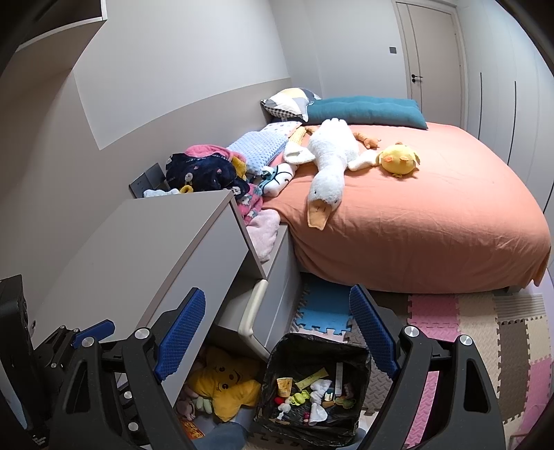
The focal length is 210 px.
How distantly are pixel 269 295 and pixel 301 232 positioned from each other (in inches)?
11.02

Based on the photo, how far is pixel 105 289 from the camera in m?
0.30

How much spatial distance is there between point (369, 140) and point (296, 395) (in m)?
1.41

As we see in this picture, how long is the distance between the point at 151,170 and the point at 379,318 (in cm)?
89.8

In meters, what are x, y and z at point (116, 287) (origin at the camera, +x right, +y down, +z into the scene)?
(-0.296, 0.100, 0.301)

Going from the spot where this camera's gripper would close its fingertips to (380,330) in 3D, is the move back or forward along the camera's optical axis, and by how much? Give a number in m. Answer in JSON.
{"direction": "back", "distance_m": 0.049}

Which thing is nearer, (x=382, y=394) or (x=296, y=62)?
(x=382, y=394)

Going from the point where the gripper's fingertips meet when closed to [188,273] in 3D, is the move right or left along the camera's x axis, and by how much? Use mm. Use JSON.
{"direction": "left", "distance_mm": 156}

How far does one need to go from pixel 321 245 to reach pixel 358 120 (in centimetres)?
131.7

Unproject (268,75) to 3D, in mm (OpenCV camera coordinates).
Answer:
(-86, -1570, 1704)

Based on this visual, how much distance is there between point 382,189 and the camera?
816mm

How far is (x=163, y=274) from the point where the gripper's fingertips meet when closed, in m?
0.25

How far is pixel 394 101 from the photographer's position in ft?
4.86

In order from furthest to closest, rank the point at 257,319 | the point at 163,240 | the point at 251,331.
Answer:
1. the point at 257,319
2. the point at 251,331
3. the point at 163,240

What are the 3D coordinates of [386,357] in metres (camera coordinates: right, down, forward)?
(0.046, 0.052, 0.070)

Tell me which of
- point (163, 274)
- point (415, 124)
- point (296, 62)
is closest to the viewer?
point (163, 274)

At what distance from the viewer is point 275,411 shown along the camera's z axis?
0.62 meters

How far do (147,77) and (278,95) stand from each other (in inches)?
54.05

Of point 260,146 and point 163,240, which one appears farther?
point 260,146

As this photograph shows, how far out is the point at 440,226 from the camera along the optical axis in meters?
0.63

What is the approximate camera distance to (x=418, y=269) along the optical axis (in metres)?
0.75

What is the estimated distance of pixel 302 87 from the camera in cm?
232.5

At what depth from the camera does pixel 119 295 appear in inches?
11.15

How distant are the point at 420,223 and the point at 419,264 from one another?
191 millimetres

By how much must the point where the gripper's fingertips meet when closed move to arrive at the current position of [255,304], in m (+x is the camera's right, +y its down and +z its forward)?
(-0.064, 0.172, 0.464)

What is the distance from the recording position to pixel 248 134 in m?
1.17

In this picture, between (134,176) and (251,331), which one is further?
(134,176)
